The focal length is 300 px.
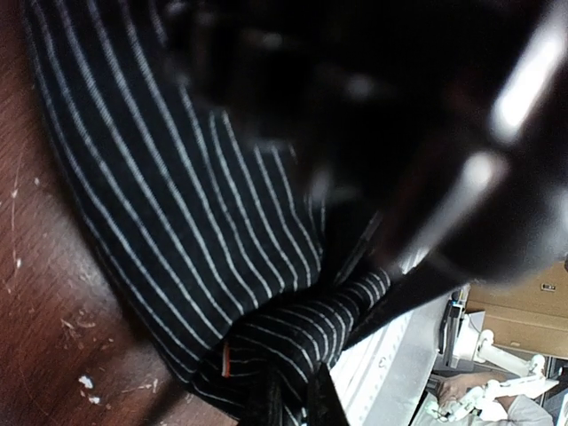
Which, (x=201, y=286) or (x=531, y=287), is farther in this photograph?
(x=531, y=287)

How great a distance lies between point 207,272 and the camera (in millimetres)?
86

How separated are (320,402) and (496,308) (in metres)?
2.804

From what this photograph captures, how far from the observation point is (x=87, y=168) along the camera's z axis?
0.192 feet

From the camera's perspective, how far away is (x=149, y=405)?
0.258ft

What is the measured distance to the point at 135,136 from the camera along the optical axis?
0.065m

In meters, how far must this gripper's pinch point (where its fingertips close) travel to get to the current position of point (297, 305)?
0.024

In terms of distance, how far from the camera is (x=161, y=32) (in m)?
0.061

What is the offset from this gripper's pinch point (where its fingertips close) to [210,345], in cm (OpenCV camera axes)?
(-2.6, -1.4, -0.8)

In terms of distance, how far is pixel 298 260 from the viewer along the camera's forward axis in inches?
4.16

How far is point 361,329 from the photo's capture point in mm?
103

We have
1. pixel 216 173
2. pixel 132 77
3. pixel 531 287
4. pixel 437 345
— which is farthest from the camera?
pixel 531 287

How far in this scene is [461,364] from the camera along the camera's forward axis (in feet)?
2.670

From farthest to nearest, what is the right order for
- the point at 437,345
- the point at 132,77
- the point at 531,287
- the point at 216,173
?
the point at 531,287
the point at 437,345
the point at 216,173
the point at 132,77

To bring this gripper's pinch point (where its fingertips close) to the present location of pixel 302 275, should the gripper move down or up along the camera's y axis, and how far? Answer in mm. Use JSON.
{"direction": "up", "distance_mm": 33}

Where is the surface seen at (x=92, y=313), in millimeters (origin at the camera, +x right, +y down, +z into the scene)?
(-53, 24, 64)

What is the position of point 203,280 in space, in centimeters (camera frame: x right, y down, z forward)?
(-2.6, 1.7, 8.5)

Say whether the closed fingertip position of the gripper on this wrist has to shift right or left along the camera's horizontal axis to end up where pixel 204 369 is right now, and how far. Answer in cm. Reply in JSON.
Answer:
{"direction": "left", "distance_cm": 2.9}

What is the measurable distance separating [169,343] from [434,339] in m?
0.573

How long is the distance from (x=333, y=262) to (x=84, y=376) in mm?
93

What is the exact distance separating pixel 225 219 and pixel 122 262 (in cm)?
3.3

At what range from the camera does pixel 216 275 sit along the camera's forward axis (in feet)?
0.289

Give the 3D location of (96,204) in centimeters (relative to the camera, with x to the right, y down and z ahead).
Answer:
(-4.7, -0.4, 6.1)

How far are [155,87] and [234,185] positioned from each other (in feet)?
0.121

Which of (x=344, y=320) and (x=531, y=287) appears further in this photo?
(x=531, y=287)

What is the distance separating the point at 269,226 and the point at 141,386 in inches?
2.68

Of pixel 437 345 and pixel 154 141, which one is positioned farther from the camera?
pixel 437 345
